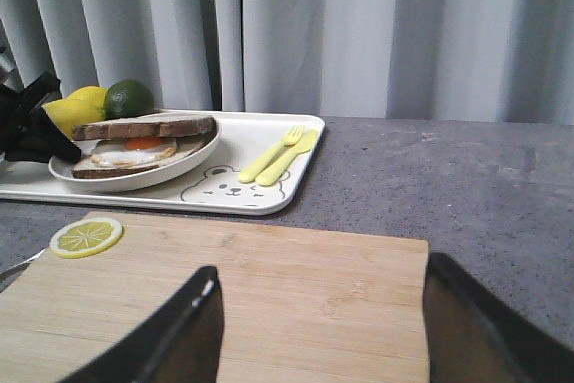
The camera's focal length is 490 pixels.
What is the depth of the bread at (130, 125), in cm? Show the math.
True size ≈ 16.2 cm
Edge pixels: (74, 128), (215, 123)
Size in pixels = √((215 - 74)² + (128 - 123)²) = 141 px
Depth = focal length · true size / size in pixels = 490 · 16.2 / 141 = 56.3 cm
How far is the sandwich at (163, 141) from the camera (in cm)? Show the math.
True size ≈ 15.1 cm
Edge pixels: (88, 152), (215, 134)
Size in pixels = √((215 - 88)² + (152 - 134)²) = 128 px
Depth = focal length · true size / size in pixels = 490 · 15.1 / 128 = 57.8 cm
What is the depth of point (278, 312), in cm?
35.2
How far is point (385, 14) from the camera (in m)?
0.69
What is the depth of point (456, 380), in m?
0.09
